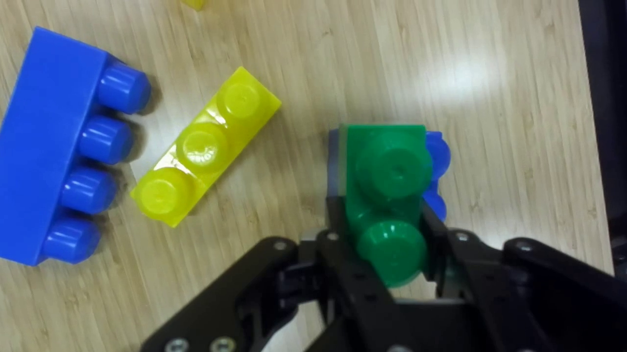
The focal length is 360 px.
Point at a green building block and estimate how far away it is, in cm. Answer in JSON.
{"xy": [386, 164], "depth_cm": 12.6}
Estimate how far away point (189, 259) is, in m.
0.24
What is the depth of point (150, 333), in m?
0.24
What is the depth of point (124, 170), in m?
0.23
